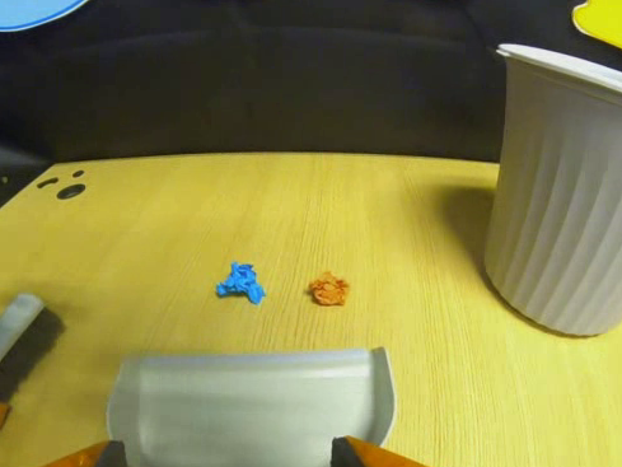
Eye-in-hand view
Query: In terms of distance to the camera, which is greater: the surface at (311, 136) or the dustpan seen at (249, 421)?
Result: surface at (311, 136)
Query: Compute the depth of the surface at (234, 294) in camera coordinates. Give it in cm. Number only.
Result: 39.6
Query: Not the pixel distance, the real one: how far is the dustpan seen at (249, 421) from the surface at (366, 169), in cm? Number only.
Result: 50.0
